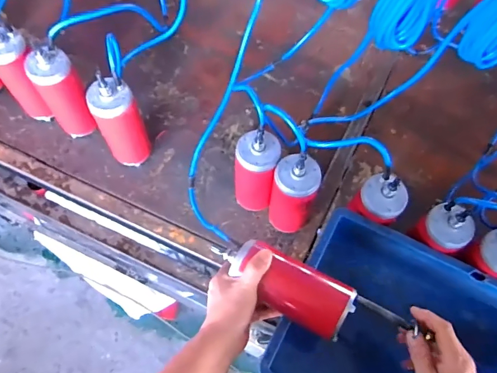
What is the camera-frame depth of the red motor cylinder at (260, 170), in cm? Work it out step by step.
Edges: (263, 131), (244, 208)
Actual span across the line of sight ≈ 14.7 cm
Span in pixels = √((263 - 244)² + (208 - 131)²) = 79 px
Focal length ≈ 400 px
Depth = focal length · actual span / span in pixels = 400 · 14.7 / 79 = 74.4 cm
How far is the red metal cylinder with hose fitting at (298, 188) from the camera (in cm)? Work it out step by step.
Edges: (301, 153), (288, 233)
Actual span across the line of sight ≈ 14.4 cm
Span in pixels = √((301 - 288)² + (233 - 153)²) = 81 px
Depth = focal length · actual span / span in pixels = 400 · 14.4 / 81 = 71.1 cm
